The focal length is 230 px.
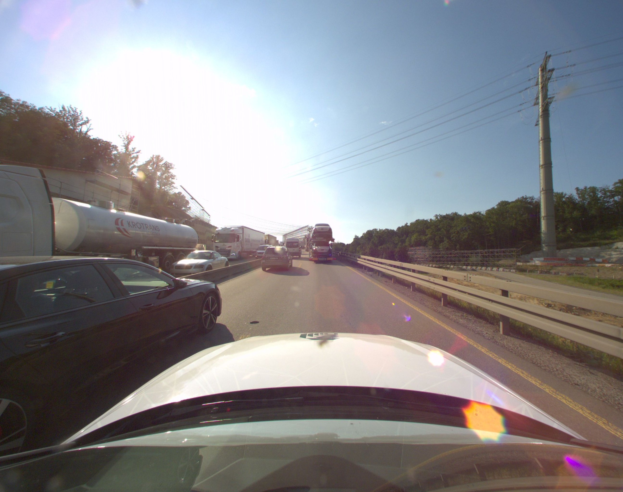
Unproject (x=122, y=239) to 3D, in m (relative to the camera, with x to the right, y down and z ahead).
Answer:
(-8.78, -0.24, 10.59)

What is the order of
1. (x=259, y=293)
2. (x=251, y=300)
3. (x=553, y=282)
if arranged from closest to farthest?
1. (x=251, y=300)
2. (x=259, y=293)
3. (x=553, y=282)

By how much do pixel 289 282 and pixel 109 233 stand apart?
7.83 metres

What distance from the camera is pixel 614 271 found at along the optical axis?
76777 millimetres

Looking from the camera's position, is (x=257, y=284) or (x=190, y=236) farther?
(x=190, y=236)

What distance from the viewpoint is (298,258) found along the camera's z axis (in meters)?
30.6

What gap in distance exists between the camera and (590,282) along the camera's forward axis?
68029mm

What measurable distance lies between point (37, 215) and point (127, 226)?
12.3 ft

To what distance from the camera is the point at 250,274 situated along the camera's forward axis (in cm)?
1314

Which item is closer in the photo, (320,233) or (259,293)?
(259,293)

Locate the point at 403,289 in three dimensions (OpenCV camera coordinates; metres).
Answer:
(3.11, 1.58, 8.29)

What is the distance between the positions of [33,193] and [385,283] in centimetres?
1205

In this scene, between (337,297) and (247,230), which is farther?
(247,230)

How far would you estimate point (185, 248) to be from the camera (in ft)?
50.4

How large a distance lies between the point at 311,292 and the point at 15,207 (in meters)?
8.82

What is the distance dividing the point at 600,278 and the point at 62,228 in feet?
361

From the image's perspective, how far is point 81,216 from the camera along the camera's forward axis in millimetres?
8685

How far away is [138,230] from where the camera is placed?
1145cm

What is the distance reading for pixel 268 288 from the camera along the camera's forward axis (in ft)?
28.3

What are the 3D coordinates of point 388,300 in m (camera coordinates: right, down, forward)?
(2.03, 1.55, 6.54)

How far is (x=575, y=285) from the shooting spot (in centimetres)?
5226

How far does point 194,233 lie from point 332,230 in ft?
36.7

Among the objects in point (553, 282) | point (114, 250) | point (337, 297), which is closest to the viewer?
point (337, 297)
